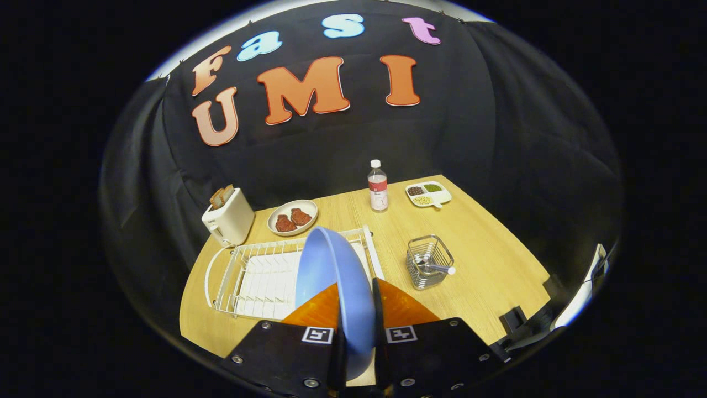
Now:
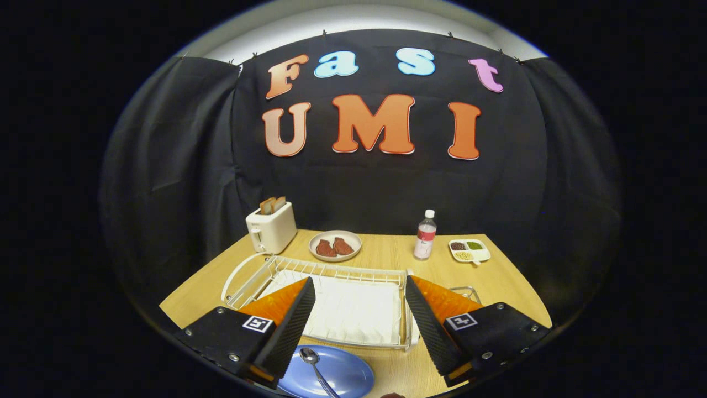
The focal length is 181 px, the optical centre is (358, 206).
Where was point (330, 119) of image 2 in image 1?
[258, 96]
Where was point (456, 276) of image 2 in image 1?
[419, 223]
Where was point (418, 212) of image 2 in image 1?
[366, 164]
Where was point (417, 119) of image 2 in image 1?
[348, 76]
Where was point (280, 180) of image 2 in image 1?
[224, 168]
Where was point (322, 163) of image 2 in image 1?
[260, 140]
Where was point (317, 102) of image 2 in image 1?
[243, 84]
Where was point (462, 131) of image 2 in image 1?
[397, 81]
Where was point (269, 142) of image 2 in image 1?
[204, 136]
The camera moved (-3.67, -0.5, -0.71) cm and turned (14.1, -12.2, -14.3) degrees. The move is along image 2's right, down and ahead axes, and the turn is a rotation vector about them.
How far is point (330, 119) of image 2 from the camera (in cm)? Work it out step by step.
Same point in image 1: (258, 96)
Lens distortion: too large to triangulate
Depth ≈ 69.1 cm
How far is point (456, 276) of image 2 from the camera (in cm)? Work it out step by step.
Same point in image 1: (419, 223)
Lens distortion: too large to triangulate
Depth ≈ 43.9 cm
